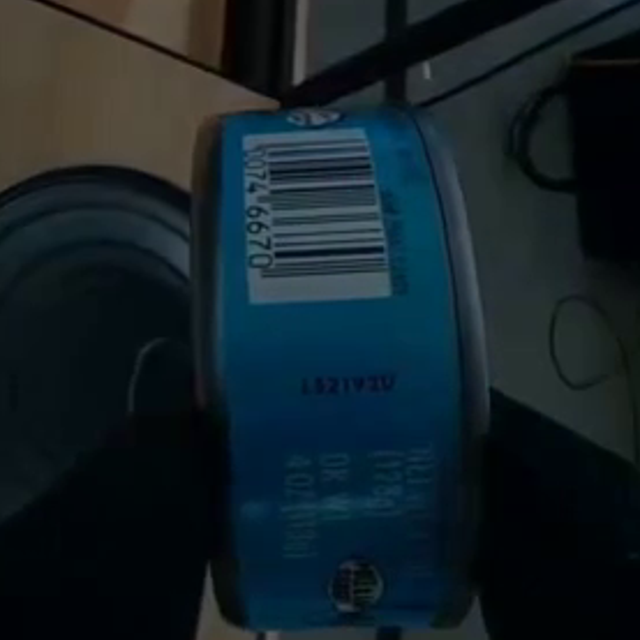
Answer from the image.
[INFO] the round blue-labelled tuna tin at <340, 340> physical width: 1.3 in
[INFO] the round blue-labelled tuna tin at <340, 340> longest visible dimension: 2.6 in
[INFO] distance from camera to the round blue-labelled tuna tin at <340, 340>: 3.4 in
